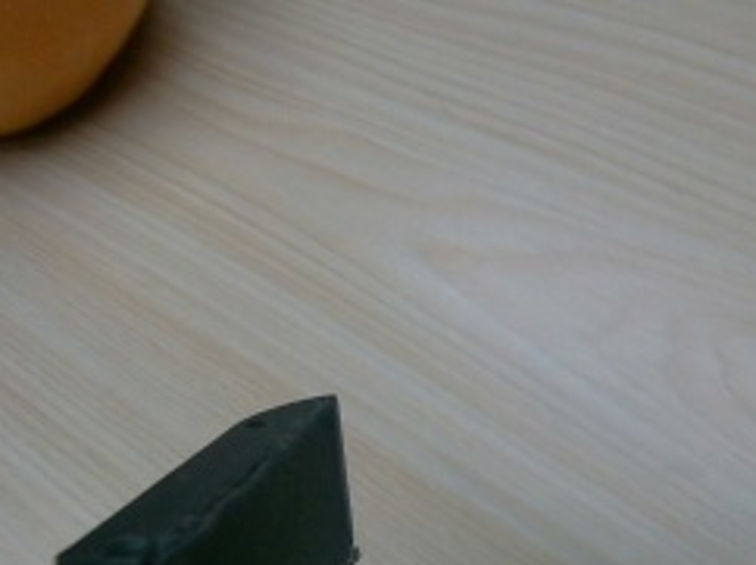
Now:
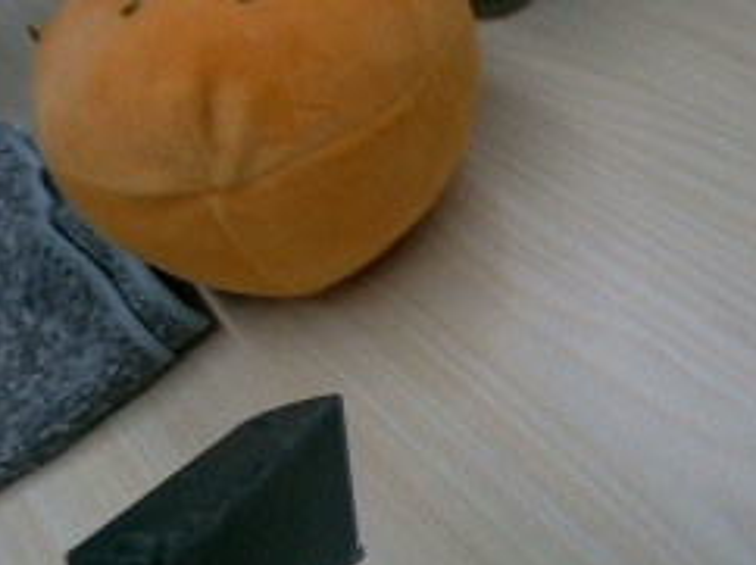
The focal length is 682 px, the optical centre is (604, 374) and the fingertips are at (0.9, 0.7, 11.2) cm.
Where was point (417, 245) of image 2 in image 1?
[121, 85]
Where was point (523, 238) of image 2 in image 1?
[255, 76]
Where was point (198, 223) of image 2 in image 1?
out of view
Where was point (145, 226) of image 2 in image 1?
out of view
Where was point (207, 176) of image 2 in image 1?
out of view
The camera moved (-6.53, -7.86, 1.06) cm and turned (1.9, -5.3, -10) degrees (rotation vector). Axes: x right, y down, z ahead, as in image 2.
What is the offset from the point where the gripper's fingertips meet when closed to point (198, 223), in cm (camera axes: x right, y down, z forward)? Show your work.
In image 1: out of view, so can't triangulate
Estimated depth: about 17.8 cm
Right of the camera = (x - centre x) * depth / focal length = (198 - 604) * 17.8 / 682 = -10.6 cm
Down from the camera = (y - centre y) * depth / focal length = (223 - 374) * 17.8 / 682 = -3.9 cm
From the fingertips = (right, down, depth) - fingertips = (-10.6, -3.9, 17.8) - (0.9, 0.7, 11.2) = (-11.5, -4.6, 6.6) cm
Is that point where the fingertips would close? no
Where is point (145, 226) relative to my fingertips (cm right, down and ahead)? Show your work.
In image 1: out of view, so can't triangulate
Estimated depth: about 17.8 cm
Right of the camera = (x - centre x) * depth / focal length = (145 - 604) * 17.8 / 682 = -12.0 cm
Down from the camera = (y - centre y) * depth / focal length = (226 - 374) * 17.8 / 682 = -3.9 cm
From the fingertips = (right, down, depth) - fingertips = (-12.0, -3.9, 17.8) - (0.9, 0.7, 11.2) = (-12.9, -4.6, 6.6) cm
Is that point where the fingertips would close? no
